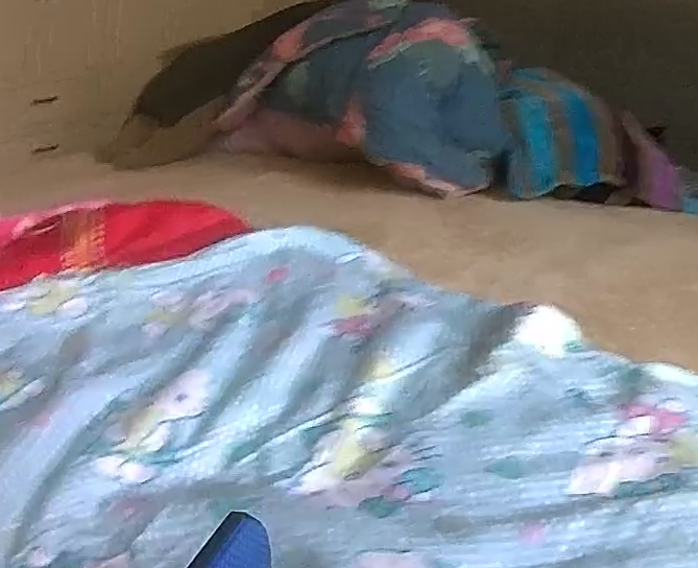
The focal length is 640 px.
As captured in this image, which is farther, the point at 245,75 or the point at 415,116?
the point at 245,75

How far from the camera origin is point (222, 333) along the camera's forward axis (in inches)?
21.61

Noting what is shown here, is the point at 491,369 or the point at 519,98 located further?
the point at 519,98

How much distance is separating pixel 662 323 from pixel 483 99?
696 millimetres

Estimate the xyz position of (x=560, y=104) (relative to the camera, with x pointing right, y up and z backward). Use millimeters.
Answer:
(411, 371, -1214)

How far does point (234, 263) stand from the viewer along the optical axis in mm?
677

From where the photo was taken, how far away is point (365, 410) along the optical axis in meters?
0.431

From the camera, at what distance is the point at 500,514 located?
335 mm

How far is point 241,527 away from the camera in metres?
0.109

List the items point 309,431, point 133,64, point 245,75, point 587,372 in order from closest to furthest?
point 309,431 < point 587,372 < point 245,75 < point 133,64

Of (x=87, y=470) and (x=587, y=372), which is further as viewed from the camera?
(x=587, y=372)

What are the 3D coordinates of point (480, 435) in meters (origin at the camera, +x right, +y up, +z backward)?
(0.082, -0.097, -0.395)

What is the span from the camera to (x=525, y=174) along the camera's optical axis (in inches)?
45.96

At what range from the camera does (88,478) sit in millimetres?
353

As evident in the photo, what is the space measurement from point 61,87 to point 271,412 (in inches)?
103.41

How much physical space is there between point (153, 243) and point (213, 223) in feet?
0.303

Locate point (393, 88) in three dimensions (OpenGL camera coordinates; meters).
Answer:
(0.067, 0.349, -1.113)

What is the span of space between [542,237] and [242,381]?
24.23 inches

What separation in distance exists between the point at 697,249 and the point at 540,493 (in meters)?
0.723

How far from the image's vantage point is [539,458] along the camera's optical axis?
1.221ft

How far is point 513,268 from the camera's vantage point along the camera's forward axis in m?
0.800

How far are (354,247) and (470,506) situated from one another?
1.416 ft

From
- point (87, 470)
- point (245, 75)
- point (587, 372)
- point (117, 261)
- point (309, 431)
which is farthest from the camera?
point (245, 75)
